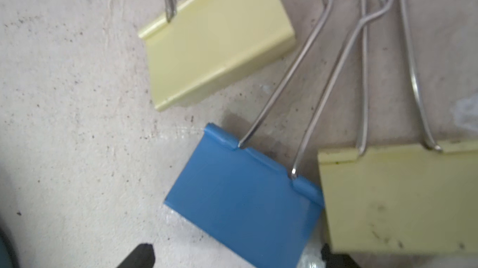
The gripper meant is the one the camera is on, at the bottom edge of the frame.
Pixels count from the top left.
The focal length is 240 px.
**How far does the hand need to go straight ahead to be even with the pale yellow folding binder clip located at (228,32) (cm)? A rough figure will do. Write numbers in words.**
Two centimetres.

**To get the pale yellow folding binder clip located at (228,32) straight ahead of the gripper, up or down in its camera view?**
Up.

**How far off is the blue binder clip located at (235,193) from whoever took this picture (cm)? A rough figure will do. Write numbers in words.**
Nine centimetres.

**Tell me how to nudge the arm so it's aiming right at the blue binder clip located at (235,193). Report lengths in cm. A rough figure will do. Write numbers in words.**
Zero centimetres left / three centimetres up.

